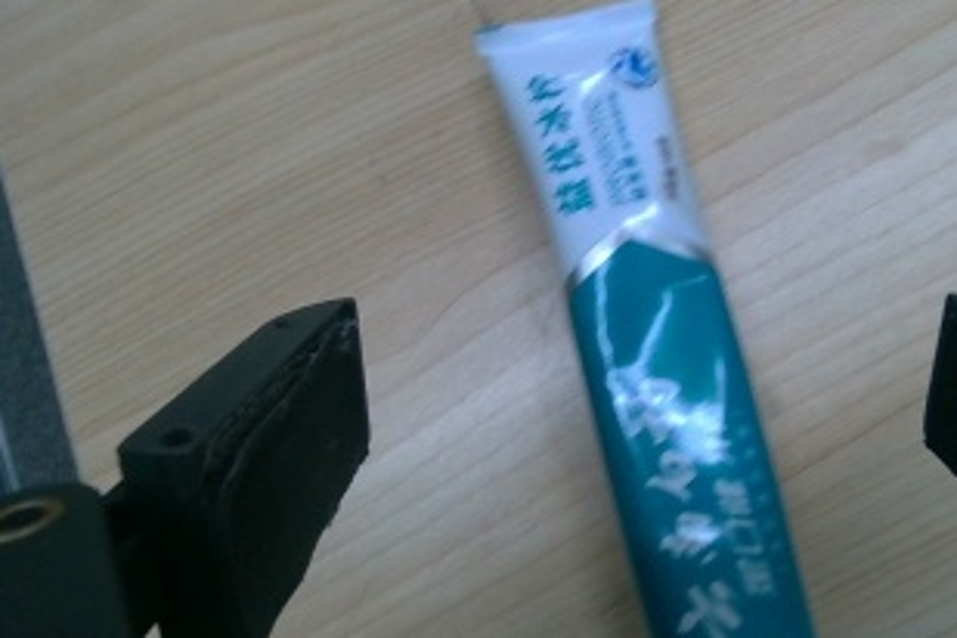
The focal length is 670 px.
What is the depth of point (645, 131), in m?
0.16
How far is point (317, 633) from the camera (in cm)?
16.0
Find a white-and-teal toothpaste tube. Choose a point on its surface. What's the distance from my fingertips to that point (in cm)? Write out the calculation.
Where the fingertips would meet: pixel (633, 336), depth ~ 11.4 cm
White-and-teal toothpaste tube: pixel (577, 63), depth ~ 16.4 cm
Ahead = object depth - fingertip depth = 16.4 - 11.4 = 5.0 cm
Right of the fingertips ~ -0.9 cm
Down from the fingertips ~ -6.3 cm
Total distance = sqrt(ahead**2 + right**2 + down**2) = sqrt(5.0**2 + (-0.9)**2 + (-6.3)**2) = 8.1 cm
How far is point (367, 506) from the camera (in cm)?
16.4
